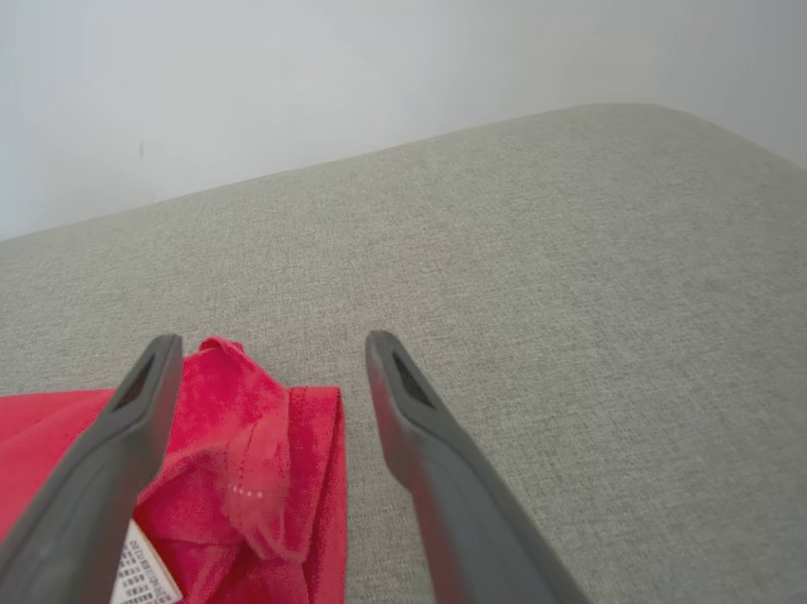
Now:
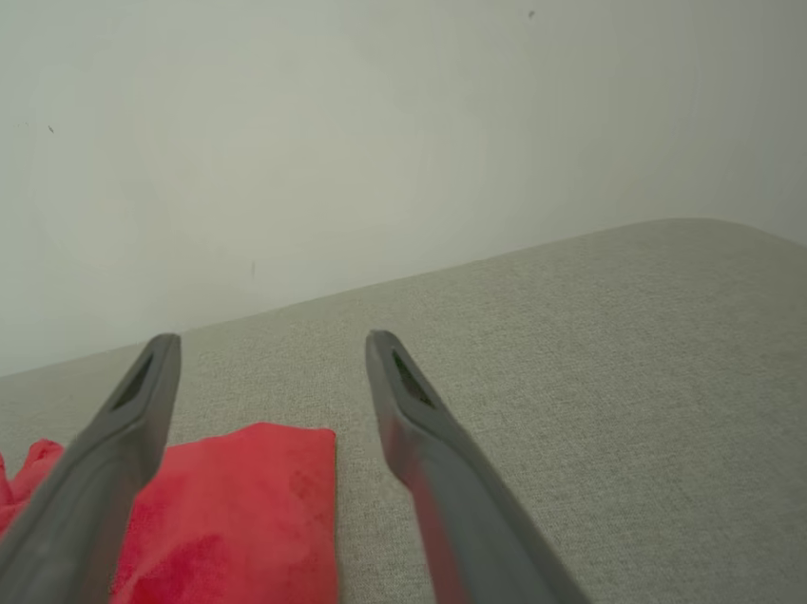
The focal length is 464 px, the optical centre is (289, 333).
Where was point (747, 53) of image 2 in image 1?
out of view
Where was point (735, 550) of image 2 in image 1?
[601, 553]
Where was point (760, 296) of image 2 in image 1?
[697, 205]
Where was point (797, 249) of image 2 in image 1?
[749, 146]
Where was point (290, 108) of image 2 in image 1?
out of view
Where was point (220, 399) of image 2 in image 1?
[47, 323]
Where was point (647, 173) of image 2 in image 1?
[599, 45]
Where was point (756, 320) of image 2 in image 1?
[686, 236]
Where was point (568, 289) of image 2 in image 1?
[479, 187]
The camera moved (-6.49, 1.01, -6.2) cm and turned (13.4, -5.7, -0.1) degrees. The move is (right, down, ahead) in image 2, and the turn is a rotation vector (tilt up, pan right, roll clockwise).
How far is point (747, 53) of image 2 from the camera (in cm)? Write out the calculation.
Same point in image 1: out of view, so can't triangulate
Depth by eye ~ 46.3 cm
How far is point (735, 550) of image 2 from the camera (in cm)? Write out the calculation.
Same point in image 1: (601, 553)
Lens distortion: too large to triangulate
Depth by eye ~ 16.5 cm
